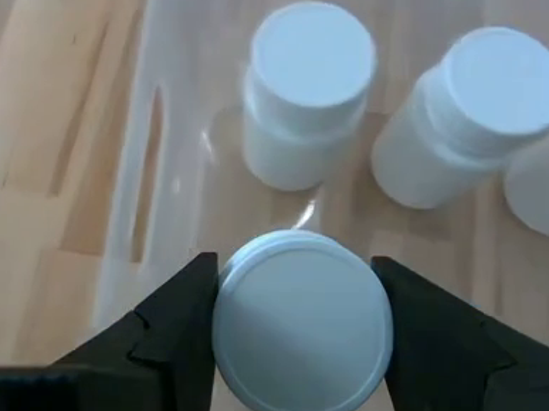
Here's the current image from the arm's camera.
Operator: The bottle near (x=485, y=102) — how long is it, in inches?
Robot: 3.2
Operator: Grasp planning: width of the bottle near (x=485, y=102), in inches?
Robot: 1.6
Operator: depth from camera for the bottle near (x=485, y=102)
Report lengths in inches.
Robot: 5.6
